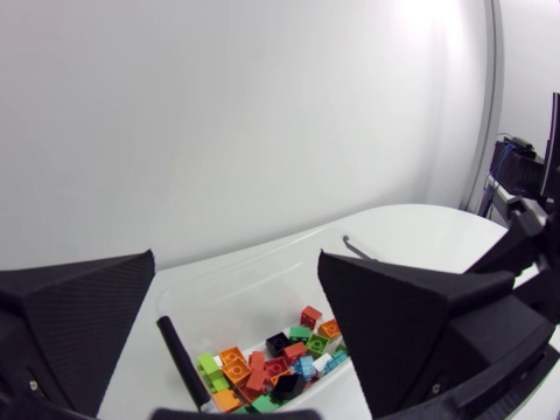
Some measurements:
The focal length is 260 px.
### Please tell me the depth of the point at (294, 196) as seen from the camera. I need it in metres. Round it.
0.64 m

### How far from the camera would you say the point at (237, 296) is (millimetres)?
336 mm

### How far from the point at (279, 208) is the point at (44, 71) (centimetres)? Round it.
57 cm

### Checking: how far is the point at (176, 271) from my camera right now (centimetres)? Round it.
54 cm

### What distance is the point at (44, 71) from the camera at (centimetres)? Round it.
25 cm

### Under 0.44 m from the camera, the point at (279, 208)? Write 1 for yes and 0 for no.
0

